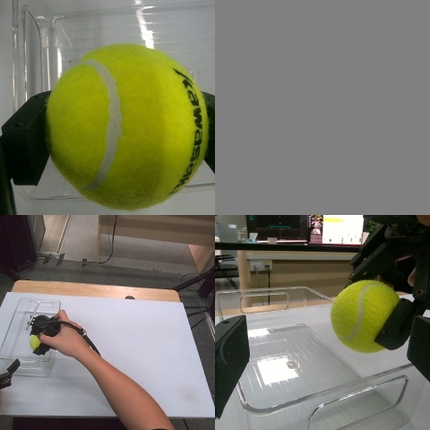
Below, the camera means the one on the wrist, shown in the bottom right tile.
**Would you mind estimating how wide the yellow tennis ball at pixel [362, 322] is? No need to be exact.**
0.05 metres

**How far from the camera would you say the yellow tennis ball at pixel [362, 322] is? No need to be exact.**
0.16 metres

